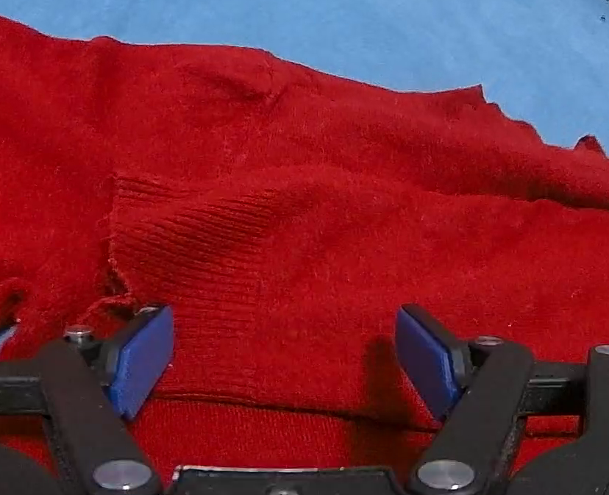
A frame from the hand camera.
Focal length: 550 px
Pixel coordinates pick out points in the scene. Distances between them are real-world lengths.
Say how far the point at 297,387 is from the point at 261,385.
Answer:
I'd say 1.0 cm.
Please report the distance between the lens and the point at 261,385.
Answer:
I'd estimate 14.5 cm.
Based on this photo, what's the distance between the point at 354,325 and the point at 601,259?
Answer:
roughly 15.3 cm
